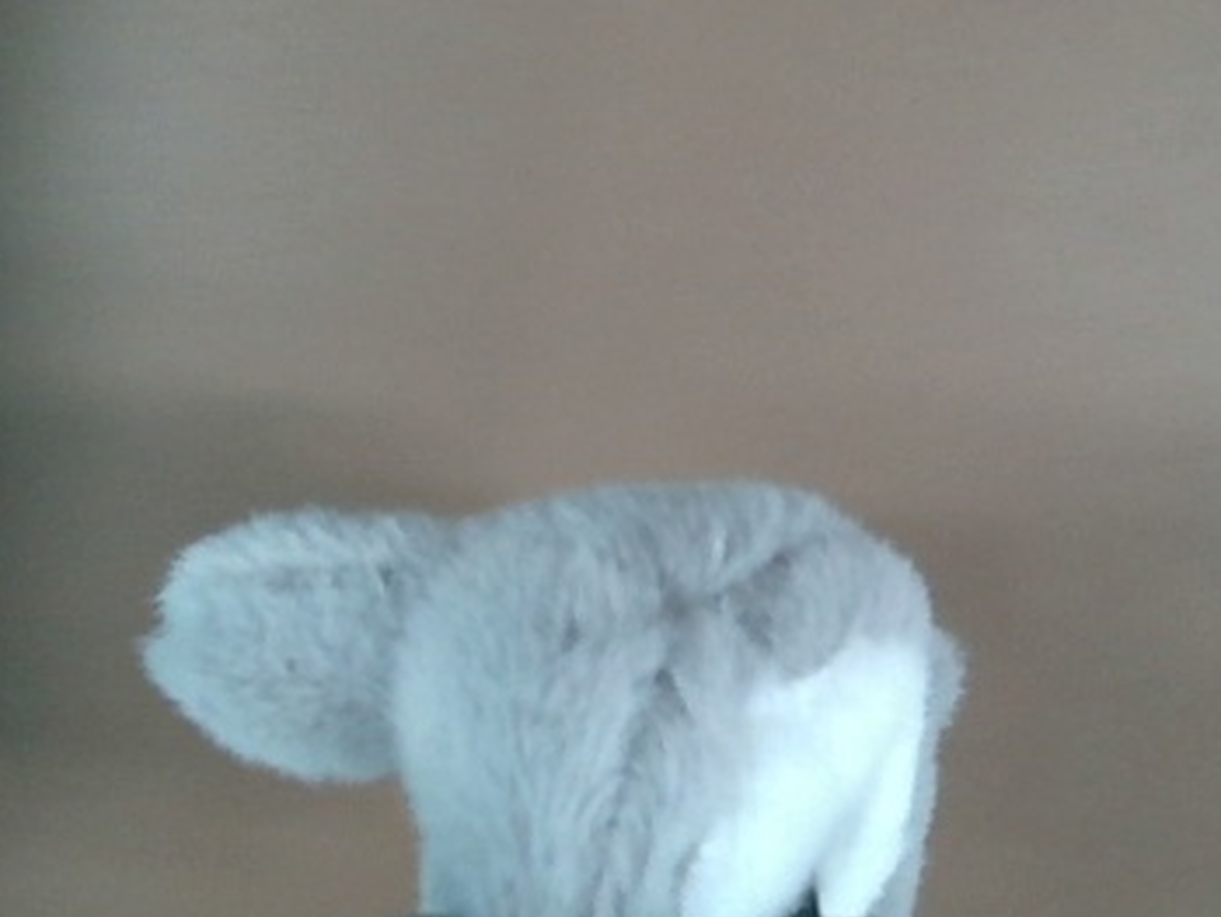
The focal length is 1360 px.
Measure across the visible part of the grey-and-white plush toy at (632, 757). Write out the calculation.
Actual size ≈ 7.3 cm
Endpoints: (422, 902), (908, 569)
Apparent size = sqrt((908 - 422)^2 + (902 - 569)^2) = 589 px
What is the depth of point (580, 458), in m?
0.340
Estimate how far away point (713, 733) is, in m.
0.142
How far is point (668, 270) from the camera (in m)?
0.337
